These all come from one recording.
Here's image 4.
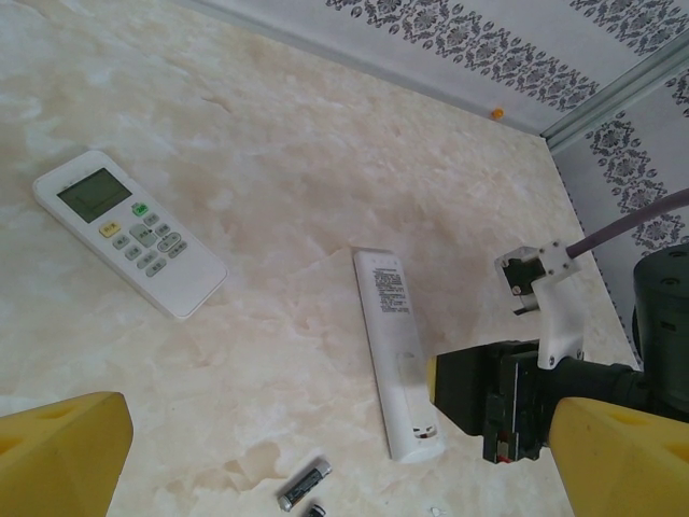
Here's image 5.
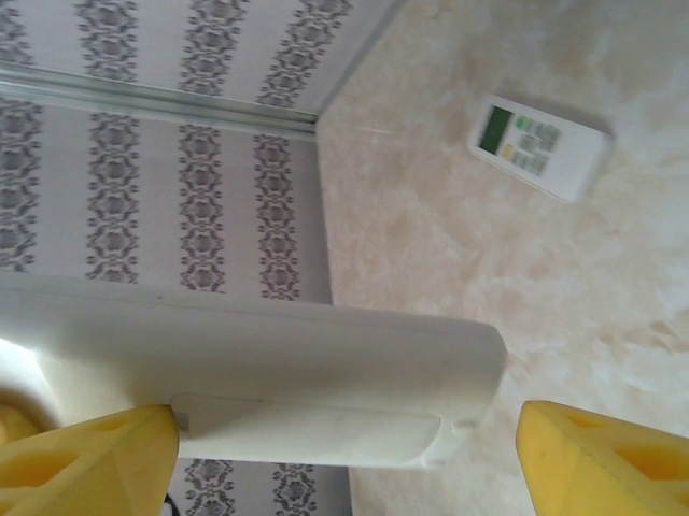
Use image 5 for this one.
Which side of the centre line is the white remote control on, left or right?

right

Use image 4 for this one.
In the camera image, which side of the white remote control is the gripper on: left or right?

right

